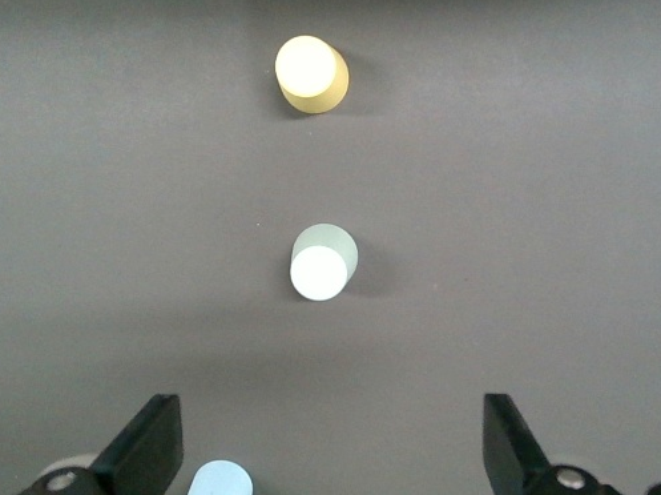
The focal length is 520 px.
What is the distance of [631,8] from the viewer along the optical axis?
0.53 meters

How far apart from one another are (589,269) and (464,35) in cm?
30.2

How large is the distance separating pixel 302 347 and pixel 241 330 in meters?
0.08

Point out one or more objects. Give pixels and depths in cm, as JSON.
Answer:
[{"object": "yellow cup", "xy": [311, 73], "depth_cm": 47.8}]

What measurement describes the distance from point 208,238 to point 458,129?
312 millimetres

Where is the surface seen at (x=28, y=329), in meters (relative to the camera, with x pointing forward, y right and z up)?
(0.642, -0.366, -0.099)

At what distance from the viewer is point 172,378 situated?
25.22 inches

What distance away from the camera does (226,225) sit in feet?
1.97

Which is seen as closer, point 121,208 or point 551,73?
point 551,73

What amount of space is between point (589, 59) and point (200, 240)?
0.48 m

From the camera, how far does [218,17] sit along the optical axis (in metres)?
0.56

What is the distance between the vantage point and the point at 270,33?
0.56 meters

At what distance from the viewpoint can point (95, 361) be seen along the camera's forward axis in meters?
0.64

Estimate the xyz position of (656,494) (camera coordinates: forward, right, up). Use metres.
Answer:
(0.097, 0.063, -0.048)

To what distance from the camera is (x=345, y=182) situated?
583mm

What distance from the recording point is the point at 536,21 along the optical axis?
1.761 feet

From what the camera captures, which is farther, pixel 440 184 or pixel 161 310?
pixel 161 310
